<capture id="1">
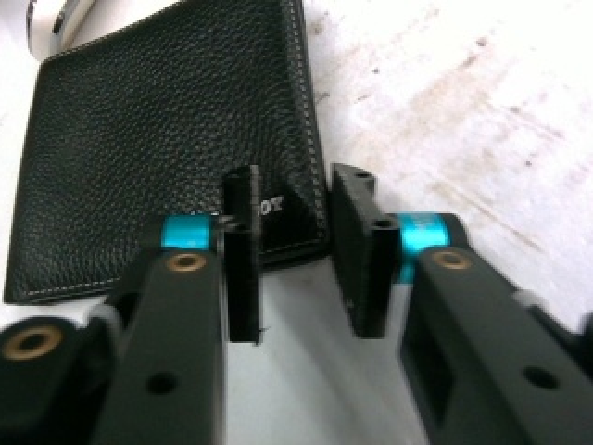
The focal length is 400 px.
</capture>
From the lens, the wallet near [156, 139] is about 12.6 centimetres away.
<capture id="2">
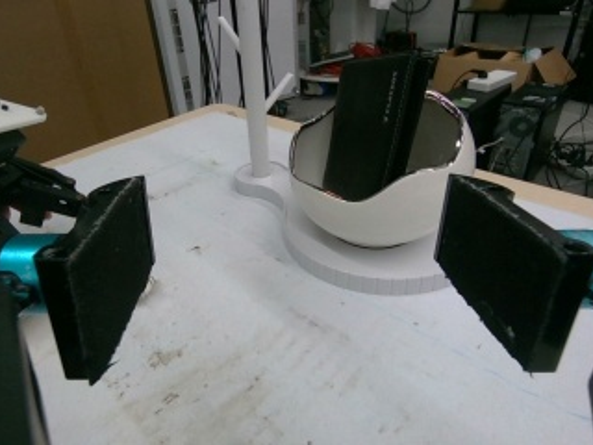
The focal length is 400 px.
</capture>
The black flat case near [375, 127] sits 28.2 centimetres from the camera.
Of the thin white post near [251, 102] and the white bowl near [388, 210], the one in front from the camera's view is the white bowl.
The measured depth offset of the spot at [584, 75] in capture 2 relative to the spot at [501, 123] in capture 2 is 68.0 centimetres.
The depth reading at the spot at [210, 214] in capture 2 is 39.3 centimetres.
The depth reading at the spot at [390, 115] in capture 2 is 26.7 centimetres.
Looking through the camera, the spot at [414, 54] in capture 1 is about 12.9 centimetres away.
